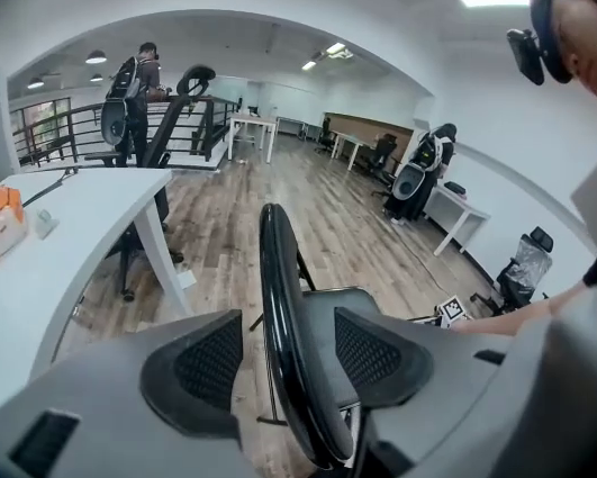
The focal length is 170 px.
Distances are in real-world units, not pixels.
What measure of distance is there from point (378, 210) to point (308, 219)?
132.8 cm

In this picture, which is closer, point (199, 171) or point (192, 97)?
point (192, 97)

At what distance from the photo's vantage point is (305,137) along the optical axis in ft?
18.55

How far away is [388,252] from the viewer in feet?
5.53

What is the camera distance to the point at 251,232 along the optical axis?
1387 mm

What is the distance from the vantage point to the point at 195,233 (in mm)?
1204

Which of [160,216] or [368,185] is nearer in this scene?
[160,216]

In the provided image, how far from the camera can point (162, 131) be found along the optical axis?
470 mm

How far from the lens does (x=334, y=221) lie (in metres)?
1.88

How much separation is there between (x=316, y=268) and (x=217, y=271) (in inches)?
27.88

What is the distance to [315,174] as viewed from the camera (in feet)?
9.85

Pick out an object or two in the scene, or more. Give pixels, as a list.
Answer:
- person (144, 93)

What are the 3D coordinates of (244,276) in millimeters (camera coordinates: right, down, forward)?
(-349, 245, 1061)

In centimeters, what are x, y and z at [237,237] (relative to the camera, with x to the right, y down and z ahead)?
(-48.3, -0.6, 129.7)

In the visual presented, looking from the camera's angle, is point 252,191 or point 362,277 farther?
point 252,191

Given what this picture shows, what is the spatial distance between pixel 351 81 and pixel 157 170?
21.361 ft

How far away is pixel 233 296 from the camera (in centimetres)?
93.3

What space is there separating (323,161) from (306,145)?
1.77 metres
